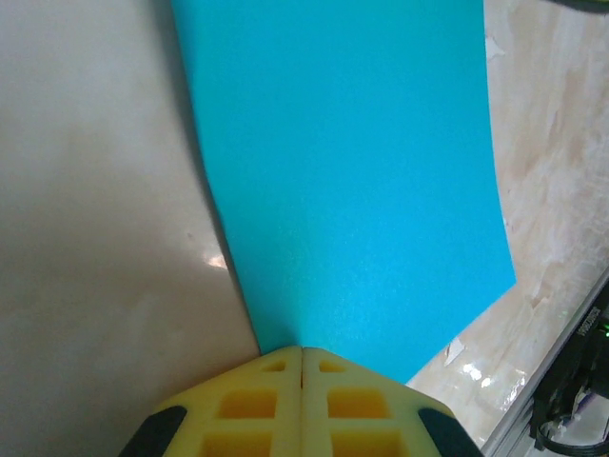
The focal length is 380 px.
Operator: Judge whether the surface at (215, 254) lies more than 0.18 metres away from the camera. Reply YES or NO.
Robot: NO
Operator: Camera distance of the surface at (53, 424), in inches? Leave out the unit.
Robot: 2.4
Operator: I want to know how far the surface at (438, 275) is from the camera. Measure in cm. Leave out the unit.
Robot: 13.0
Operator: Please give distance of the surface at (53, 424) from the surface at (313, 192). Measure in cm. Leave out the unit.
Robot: 6.4
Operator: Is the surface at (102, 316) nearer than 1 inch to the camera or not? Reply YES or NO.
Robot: NO
